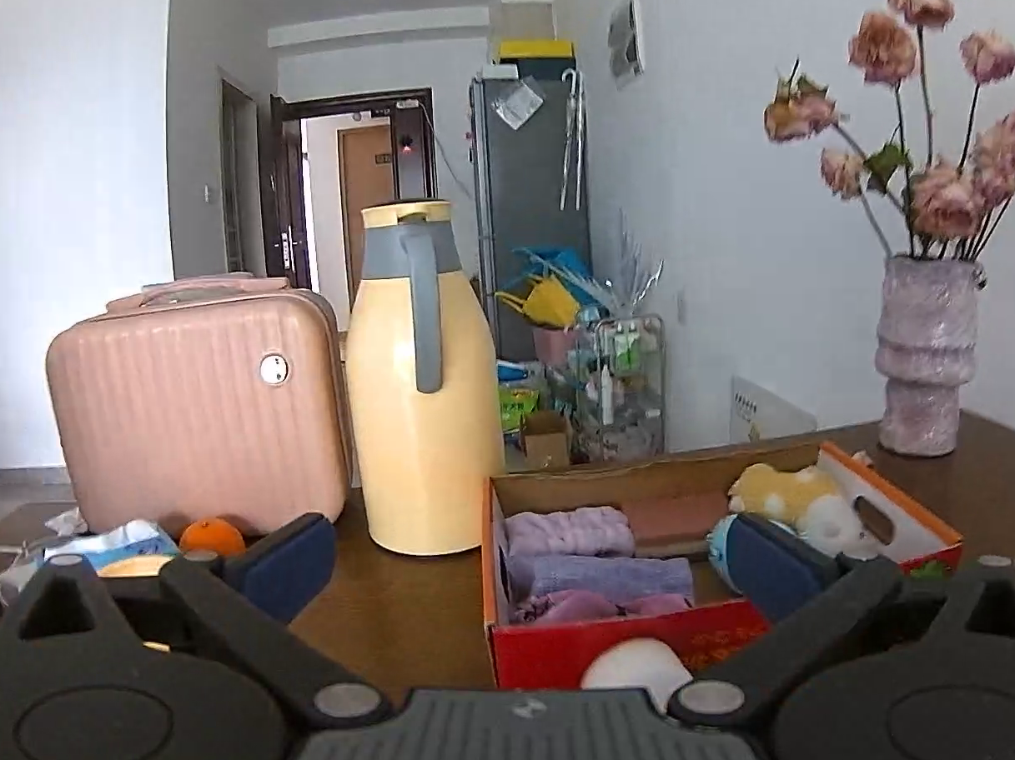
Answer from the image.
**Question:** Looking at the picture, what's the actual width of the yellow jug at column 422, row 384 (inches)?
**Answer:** 5.2

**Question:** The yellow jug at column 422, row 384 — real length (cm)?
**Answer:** 30.7

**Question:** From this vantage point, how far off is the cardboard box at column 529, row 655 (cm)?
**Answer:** 32.7

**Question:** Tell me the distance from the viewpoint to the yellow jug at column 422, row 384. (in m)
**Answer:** 0.496

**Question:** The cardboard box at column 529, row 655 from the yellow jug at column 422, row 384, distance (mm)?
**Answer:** 242

